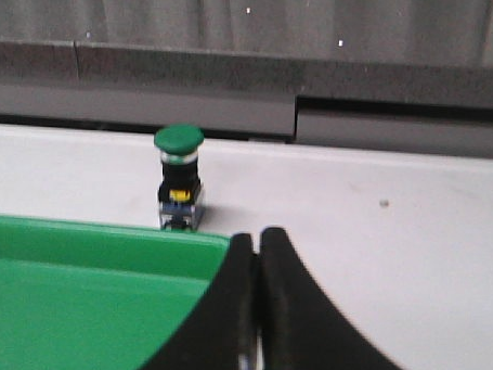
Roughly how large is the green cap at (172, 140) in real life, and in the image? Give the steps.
Physical size ≈ 3.6 cm
Opposite edges: (154, 140), (203, 140)
Size in pixels = 203 - 154 = 49 px
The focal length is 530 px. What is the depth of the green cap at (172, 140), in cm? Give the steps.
Distance from the camera = focal length · physical size / size in pixels = 530 · 3.6 / 49 = 38.9 cm
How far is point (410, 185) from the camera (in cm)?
49.1
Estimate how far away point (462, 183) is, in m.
0.494
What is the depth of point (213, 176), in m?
0.502
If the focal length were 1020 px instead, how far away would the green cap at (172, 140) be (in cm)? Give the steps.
Distance from the camera = focal length · physical size / size in pixels = 1020 · 3.6 / 49 = 74.9 cm
